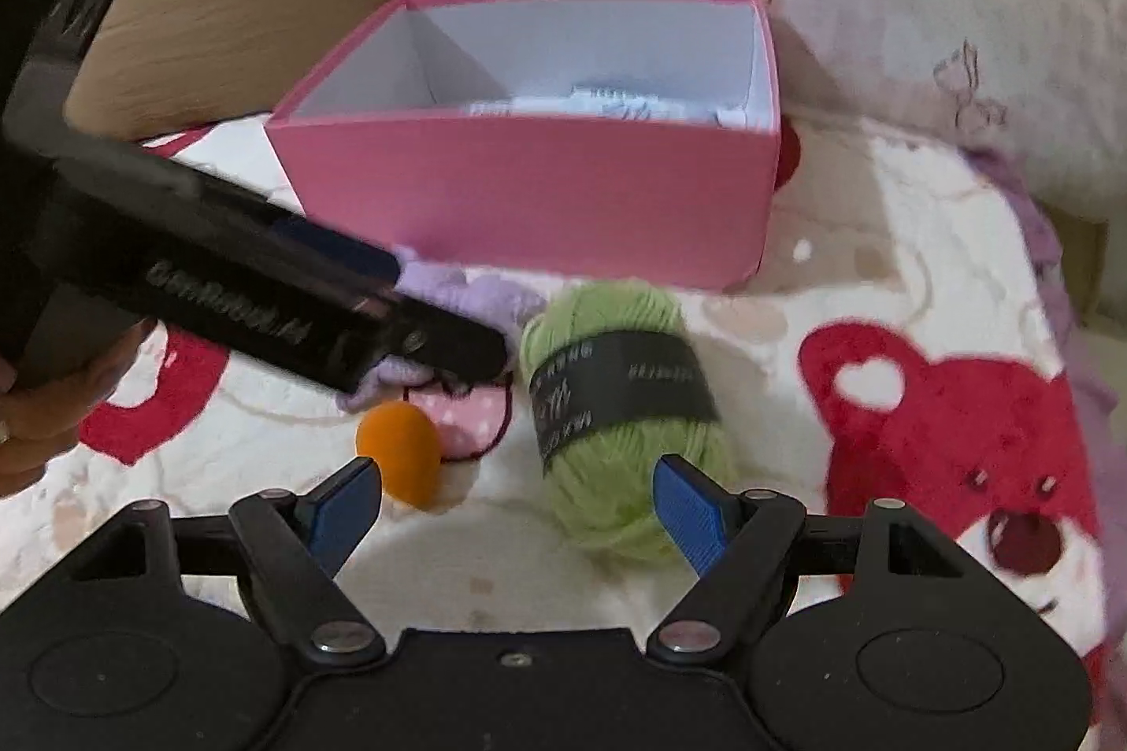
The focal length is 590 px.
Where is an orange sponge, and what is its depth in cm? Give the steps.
Pixel: (395, 434)
Endpoints: (374, 408), (436, 495)
Span in pixels = sqrt((436 - 374)**2 + (495 - 408)**2) = 107 px
Physical span ~ 4.8 cm
Depth = focal length * physical span / span in pixels = 590 * 4.8 / 107 = 26.5 cm
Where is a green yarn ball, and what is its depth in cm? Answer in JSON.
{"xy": [597, 479], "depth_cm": 20.1}
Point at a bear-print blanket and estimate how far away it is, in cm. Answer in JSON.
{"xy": [899, 348], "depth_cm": 26.4}
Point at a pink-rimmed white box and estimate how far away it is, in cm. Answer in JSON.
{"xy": [383, 149], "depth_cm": 29.2}
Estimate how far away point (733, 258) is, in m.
0.29
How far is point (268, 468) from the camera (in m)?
0.29
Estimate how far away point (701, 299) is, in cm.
31.4
